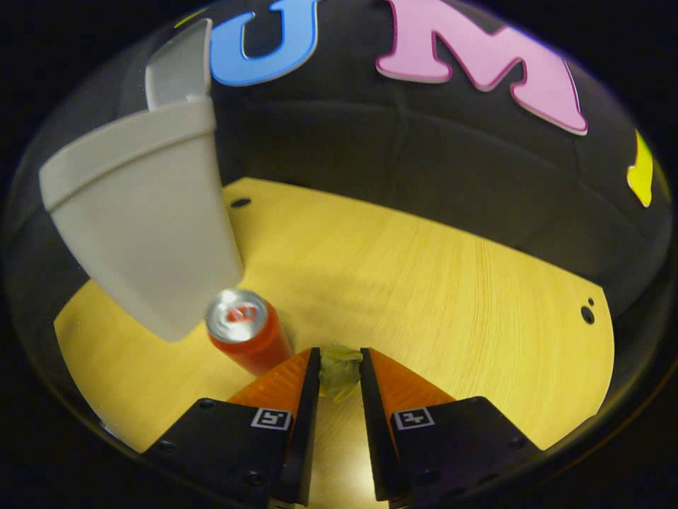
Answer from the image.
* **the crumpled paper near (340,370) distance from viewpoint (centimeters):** 12.0
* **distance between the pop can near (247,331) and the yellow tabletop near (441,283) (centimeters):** 27.4
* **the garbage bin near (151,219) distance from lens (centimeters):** 14.7
